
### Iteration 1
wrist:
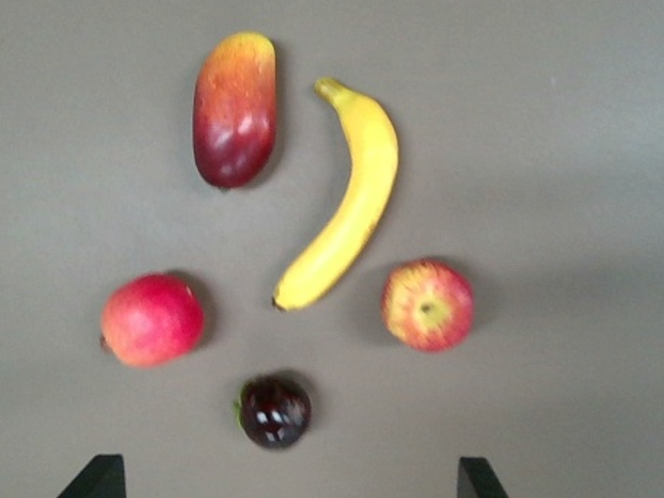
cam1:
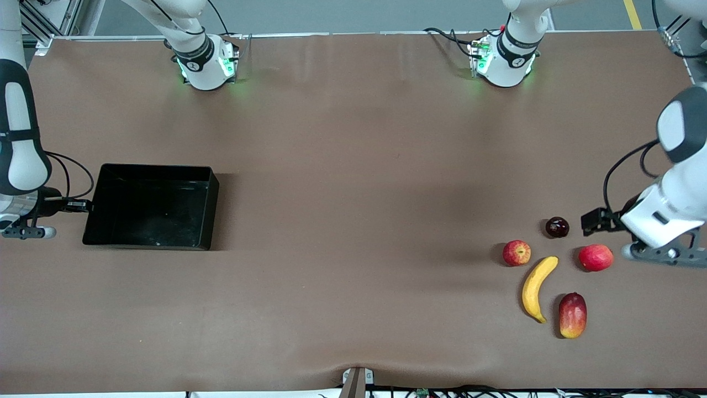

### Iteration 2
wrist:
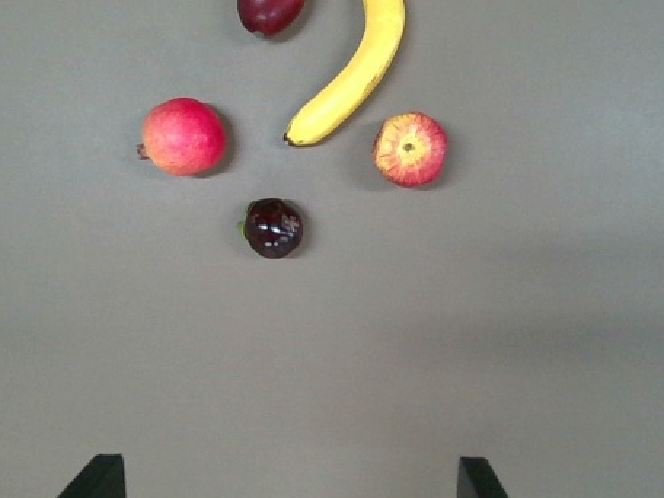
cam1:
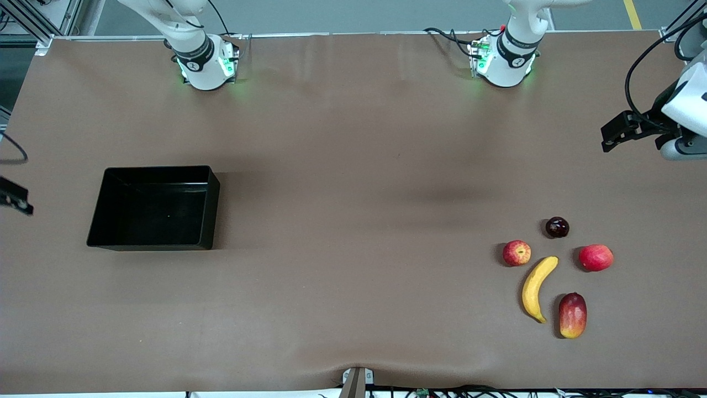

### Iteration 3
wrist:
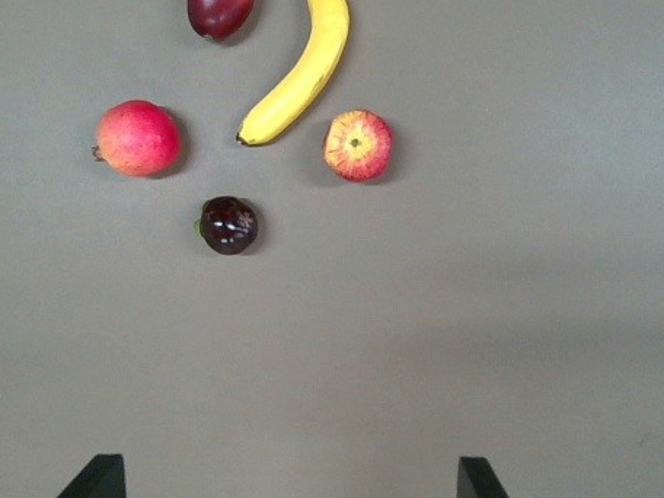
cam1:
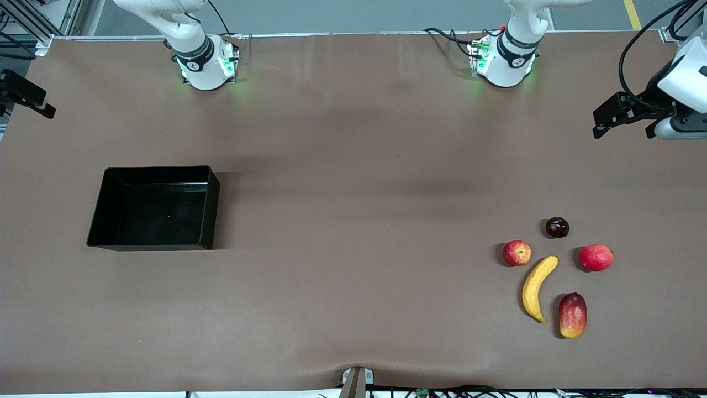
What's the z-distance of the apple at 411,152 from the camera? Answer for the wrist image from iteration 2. 51.9 centimetres
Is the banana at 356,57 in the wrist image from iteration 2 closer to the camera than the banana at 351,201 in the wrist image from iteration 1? no
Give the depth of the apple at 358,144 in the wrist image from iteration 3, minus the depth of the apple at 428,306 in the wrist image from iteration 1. 12.7 centimetres
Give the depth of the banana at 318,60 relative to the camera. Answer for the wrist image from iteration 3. 56.3 centimetres
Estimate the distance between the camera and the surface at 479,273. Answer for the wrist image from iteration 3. 61.7 centimetres
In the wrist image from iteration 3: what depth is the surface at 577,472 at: 63.5 centimetres
